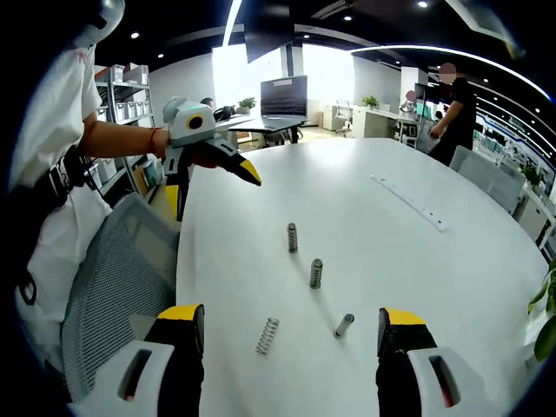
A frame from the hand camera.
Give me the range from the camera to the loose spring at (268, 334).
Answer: 213 mm
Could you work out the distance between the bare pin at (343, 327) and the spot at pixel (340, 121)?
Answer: 4594 mm
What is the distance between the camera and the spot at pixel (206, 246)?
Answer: 346 mm
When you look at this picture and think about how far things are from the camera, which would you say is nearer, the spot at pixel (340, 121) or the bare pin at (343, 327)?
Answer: the bare pin at (343, 327)
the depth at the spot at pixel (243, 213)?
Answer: 425 mm
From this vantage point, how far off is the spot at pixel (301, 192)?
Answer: 483 mm
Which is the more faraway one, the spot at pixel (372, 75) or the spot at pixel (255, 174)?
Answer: the spot at pixel (372, 75)
